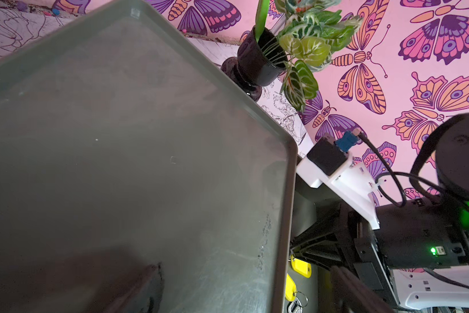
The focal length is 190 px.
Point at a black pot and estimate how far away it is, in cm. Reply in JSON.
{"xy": [251, 70], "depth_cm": 36.2}
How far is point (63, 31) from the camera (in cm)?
10.9
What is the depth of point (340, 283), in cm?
8.8
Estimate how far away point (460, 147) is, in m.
0.143
